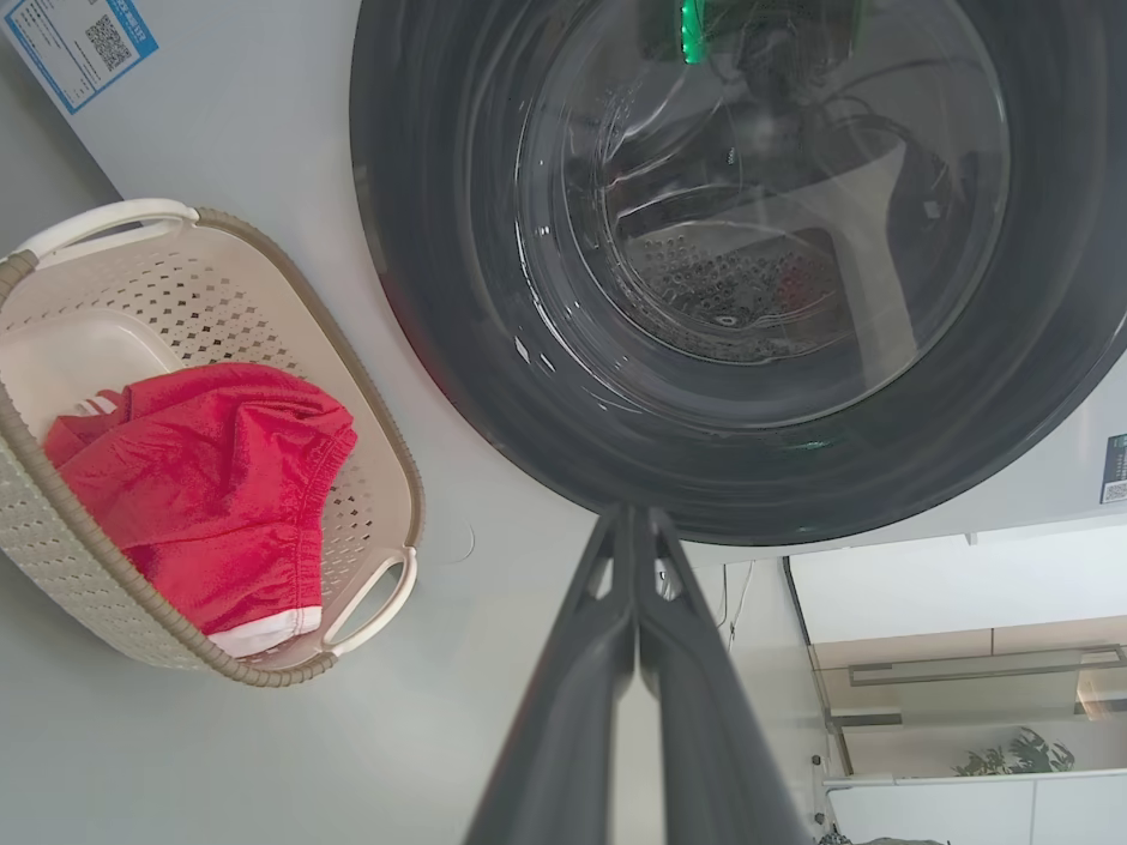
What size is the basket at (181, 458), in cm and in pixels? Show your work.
Physical span: about 27.0 cm
Edges: (25, 243), (331, 664)
Apparent span = sqrt((331 - 25)^2 + (664 - 243)^2) = 520 px
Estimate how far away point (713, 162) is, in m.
0.369
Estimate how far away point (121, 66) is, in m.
0.337
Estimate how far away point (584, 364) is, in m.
0.411
